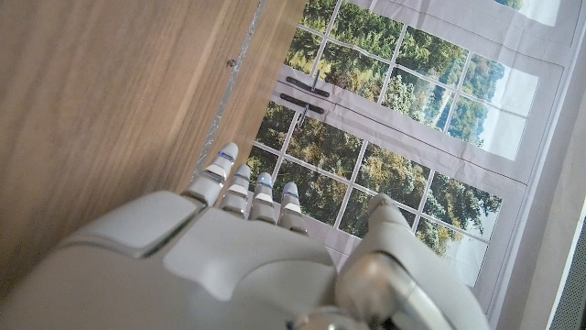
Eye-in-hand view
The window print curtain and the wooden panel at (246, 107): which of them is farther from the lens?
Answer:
That's the window print curtain.
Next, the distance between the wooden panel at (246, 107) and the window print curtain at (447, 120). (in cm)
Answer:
Looks like 53.9 centimetres.
